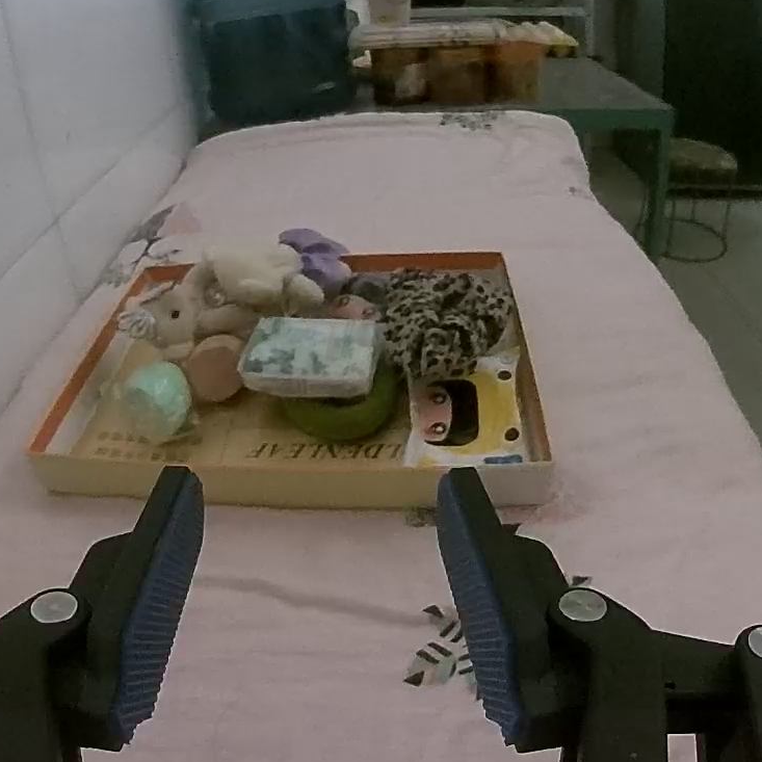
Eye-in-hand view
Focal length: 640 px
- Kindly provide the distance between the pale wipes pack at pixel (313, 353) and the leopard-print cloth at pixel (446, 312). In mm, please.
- 89 mm
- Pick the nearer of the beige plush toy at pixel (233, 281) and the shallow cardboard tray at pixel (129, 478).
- the shallow cardboard tray
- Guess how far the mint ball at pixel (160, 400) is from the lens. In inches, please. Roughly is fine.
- 15 in
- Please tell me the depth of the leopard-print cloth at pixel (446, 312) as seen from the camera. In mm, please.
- 401 mm
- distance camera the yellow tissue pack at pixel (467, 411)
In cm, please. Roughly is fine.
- 37 cm
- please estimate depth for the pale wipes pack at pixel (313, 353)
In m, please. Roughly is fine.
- 0.38 m
